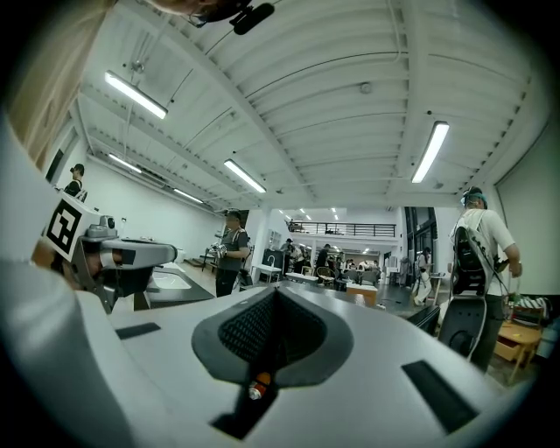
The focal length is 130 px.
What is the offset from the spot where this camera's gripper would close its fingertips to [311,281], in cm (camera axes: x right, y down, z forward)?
(73.7, 132.8, 272.4)

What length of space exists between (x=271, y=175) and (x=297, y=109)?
1.775 metres

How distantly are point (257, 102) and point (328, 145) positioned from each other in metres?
1.273

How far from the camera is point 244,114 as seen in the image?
1434mm

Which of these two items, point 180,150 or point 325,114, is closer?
point 325,114

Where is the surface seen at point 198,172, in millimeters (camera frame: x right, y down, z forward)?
(-2406, -1433, 3464)

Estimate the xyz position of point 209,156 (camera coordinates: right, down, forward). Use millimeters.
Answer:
(-1604, -1496, 2680)

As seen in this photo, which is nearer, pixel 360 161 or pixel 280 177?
pixel 360 161

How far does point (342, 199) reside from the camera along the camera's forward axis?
3.386 metres

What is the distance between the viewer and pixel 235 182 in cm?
378.5

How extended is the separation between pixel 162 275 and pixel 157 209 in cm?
503.9

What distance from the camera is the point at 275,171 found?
2.966m

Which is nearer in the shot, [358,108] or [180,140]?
[358,108]

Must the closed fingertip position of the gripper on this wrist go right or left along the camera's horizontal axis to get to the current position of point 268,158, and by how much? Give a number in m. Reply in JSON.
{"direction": "left", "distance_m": 0.217}

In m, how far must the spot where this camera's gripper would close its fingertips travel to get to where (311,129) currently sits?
2.205

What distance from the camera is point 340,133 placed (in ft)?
5.446

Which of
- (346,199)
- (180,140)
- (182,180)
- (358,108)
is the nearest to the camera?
(358,108)

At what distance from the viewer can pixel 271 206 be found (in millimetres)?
4508

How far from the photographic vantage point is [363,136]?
1576 mm

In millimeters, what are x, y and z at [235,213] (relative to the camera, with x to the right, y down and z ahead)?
(-634, -103, 1887)

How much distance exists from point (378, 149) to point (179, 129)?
3.594m

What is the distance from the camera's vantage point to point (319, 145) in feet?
6.547

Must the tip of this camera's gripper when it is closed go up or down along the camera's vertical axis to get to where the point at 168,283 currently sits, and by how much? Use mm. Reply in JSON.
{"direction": "down", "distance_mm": 473}

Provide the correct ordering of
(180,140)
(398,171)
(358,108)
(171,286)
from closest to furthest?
(171,286) → (358,108) → (398,171) → (180,140)

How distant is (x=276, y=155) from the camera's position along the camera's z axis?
2.149m

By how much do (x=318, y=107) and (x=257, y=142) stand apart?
1.193 metres

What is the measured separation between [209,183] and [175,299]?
13.562ft
